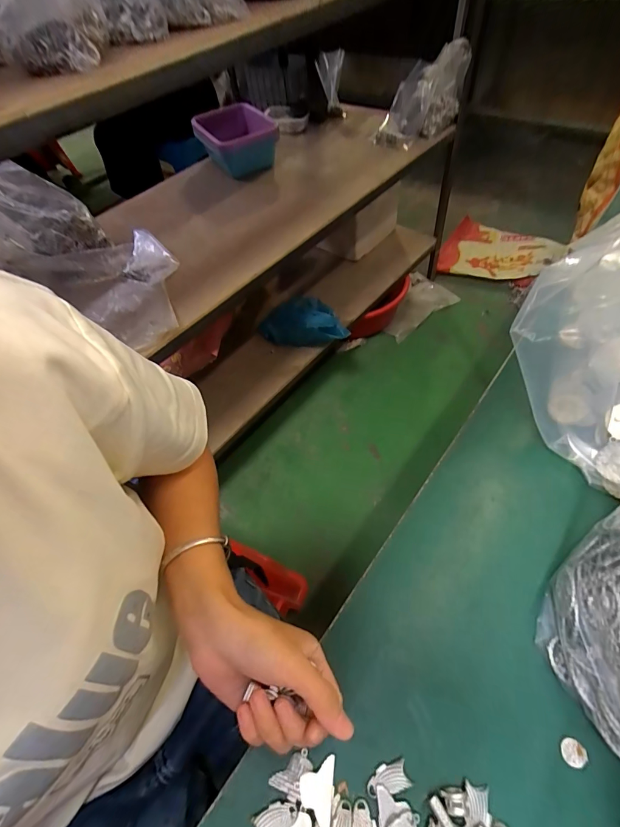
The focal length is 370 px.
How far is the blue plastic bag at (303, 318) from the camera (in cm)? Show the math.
Edge pixels: (258, 331), (347, 328)
Real size ≈ 29.8 cm
Size in pixels = √((347 - 258)² + (331 - 328)²) = 89 px
Depth = focal length × real size / size in pixels = 370 × 29.8 / 89 = 123.9 cm
